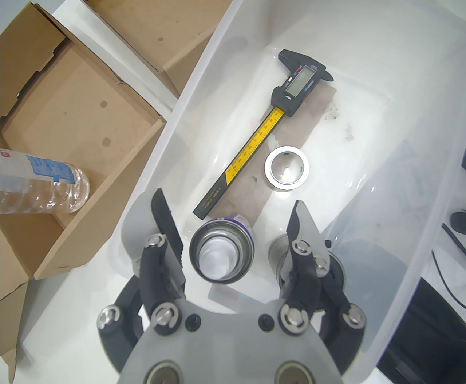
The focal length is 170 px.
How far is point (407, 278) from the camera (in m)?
0.10
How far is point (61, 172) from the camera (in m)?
0.19
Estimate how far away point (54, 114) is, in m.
0.24
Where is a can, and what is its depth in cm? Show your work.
Pixel: (222, 244)
Edge pixels: (215, 218), (229, 283)
Size in the image = sqrt((229 - 215)**2 + (283 - 218)**2) = 66 px
Real size ~ 4.1 cm
Depth = focal length * real size / size in the image = 170 * 4.1 / 66 = 10.6 cm
